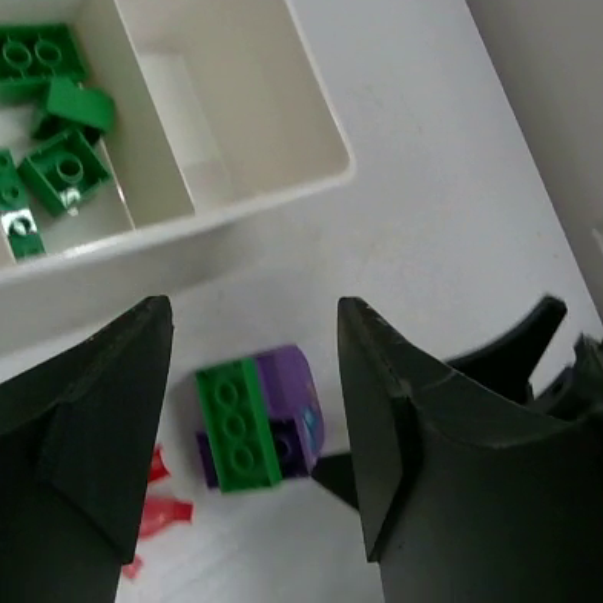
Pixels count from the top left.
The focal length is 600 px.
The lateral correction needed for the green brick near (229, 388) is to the left.
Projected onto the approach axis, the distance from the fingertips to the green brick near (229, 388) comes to 5.1 cm.
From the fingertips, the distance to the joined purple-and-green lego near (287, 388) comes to 15.9 cm.
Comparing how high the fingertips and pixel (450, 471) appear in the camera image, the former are higher.
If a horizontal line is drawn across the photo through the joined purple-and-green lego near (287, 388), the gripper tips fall above it.
